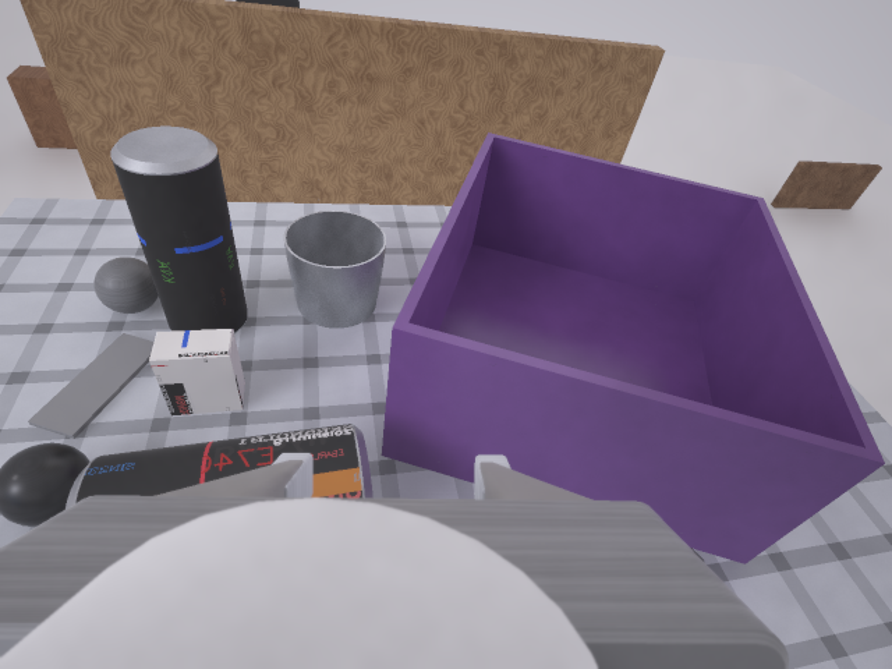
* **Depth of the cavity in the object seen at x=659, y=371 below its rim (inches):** 4.1
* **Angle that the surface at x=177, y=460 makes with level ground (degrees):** 20
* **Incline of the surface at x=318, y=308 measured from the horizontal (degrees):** 84
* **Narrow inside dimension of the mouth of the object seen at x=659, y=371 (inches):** 8.2
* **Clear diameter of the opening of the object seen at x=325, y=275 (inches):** 2.7
